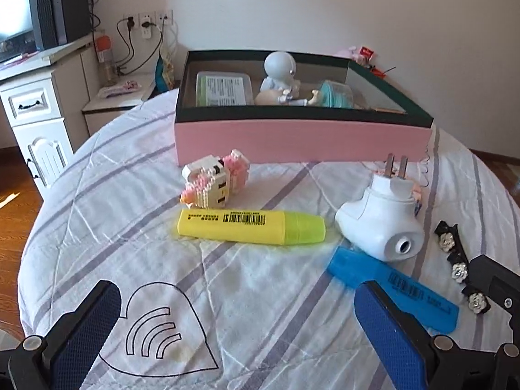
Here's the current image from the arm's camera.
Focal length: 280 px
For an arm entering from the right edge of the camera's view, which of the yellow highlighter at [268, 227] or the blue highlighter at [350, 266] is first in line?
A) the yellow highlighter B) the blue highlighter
B) the blue highlighter
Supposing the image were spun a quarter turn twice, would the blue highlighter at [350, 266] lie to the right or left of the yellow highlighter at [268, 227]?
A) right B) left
B) left
